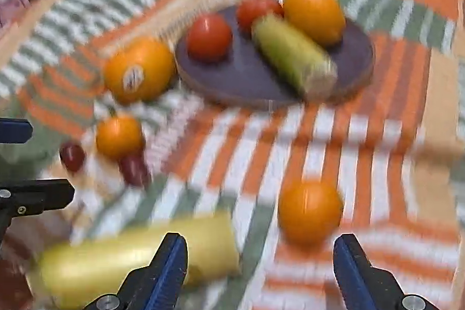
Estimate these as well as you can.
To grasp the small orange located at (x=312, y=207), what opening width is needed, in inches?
My estimate is 1.4 inches.
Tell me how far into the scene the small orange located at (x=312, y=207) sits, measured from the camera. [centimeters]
16.3 centimeters.
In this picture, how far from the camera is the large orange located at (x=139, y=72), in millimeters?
Roughly 235 millimeters.
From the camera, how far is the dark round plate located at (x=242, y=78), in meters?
The dark round plate located at (x=242, y=78) sits about 0.276 meters away.
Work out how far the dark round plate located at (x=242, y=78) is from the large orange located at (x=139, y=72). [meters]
Estimated: 0.091 meters.
